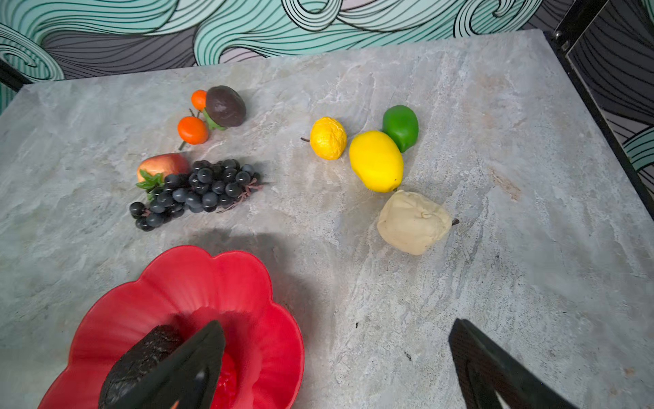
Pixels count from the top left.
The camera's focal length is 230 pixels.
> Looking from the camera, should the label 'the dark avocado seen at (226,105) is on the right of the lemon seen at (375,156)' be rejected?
yes
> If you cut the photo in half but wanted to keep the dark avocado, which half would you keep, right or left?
left
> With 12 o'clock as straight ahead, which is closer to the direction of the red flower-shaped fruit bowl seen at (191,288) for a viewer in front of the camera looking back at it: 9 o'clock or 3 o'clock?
3 o'clock
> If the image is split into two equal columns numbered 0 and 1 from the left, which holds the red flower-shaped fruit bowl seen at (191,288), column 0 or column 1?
column 0
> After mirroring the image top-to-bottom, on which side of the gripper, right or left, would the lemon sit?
right
